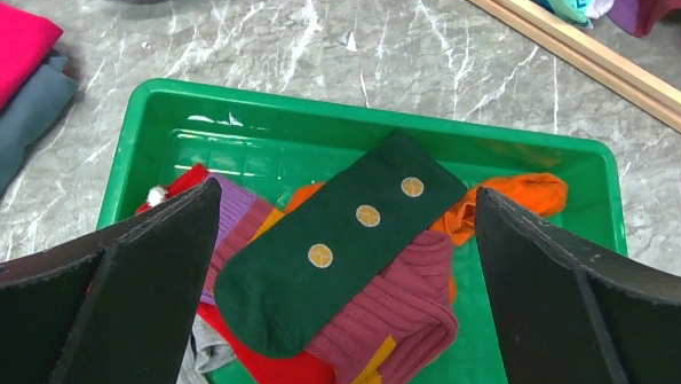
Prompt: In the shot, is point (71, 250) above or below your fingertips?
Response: below

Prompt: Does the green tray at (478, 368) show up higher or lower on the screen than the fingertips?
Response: lower

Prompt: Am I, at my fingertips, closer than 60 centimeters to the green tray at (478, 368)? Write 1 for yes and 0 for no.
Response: 1

